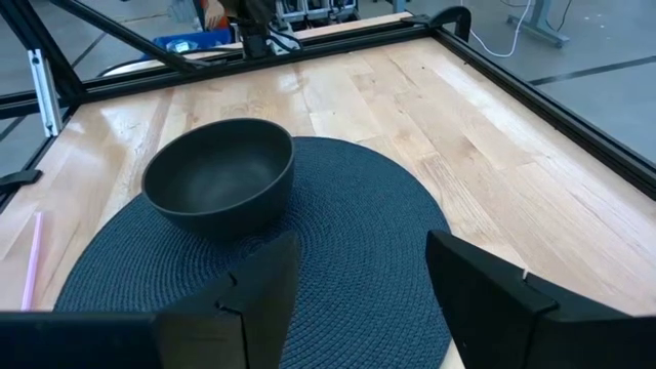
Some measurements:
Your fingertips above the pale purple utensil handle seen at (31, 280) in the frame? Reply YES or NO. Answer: YES
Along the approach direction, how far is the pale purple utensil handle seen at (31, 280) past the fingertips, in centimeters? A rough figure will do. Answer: about 18 cm
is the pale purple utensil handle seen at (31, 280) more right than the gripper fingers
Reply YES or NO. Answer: NO
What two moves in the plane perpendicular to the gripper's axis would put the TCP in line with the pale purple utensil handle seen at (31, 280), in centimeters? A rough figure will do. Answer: 32 cm to the left / 15 cm down
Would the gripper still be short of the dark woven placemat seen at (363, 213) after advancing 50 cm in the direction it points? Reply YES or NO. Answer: NO
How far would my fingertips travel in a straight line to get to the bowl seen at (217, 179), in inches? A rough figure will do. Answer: about 12 in
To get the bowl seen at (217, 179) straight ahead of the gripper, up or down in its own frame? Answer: down
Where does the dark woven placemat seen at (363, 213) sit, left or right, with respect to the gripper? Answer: right
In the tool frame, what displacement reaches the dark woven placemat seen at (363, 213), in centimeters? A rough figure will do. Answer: 2 cm to the right / 9 cm down / 22 cm forward
